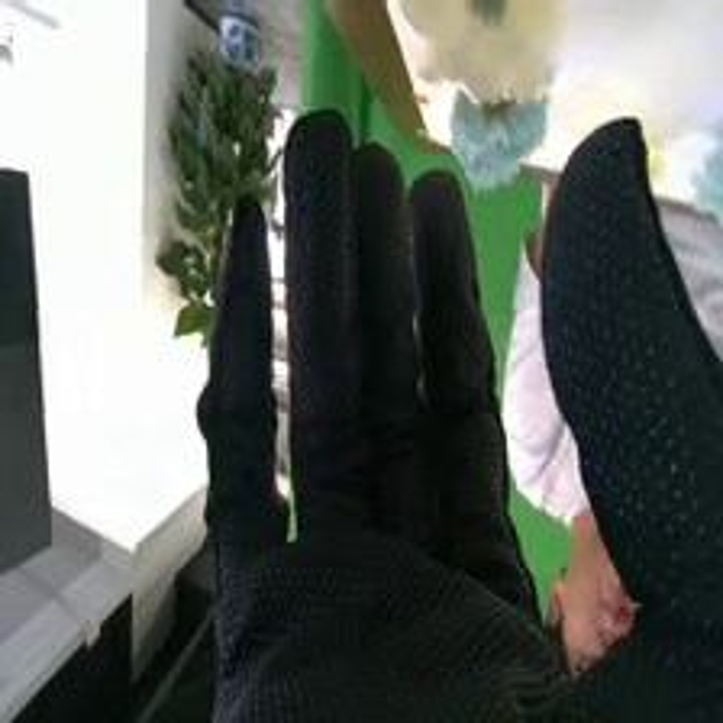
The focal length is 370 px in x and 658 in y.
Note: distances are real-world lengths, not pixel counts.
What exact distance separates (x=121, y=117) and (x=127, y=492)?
1.342 metres

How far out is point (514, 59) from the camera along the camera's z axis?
0.151 m

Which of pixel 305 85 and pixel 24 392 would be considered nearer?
pixel 24 392

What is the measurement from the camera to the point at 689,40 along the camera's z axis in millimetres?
112

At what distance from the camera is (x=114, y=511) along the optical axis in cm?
244.0

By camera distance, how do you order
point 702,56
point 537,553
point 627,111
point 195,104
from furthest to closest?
point 195,104 → point 537,553 → point 627,111 → point 702,56

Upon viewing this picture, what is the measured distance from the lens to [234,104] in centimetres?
218.6

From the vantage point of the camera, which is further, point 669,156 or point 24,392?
point 24,392

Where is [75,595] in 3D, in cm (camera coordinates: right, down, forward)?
(-196.8, 90.5, 245.9)

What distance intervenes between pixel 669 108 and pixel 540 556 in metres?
1.177

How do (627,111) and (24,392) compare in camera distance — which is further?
(24,392)

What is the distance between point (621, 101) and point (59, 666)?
3.161m

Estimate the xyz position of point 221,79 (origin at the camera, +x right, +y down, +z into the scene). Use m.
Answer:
(-0.843, -0.924, 2.124)

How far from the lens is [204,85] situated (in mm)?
2088

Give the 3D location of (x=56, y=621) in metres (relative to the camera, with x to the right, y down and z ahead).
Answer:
(-2.004, 0.958, 2.350)

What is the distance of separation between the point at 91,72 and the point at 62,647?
77.58 inches

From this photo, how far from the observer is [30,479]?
0.575 metres

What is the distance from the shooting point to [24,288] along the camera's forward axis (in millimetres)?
552

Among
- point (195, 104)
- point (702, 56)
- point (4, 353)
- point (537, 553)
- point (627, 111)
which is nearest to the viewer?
point (702, 56)

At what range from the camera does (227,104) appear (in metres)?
2.176

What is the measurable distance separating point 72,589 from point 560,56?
10.721 ft

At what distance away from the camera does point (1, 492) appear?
0.549 metres
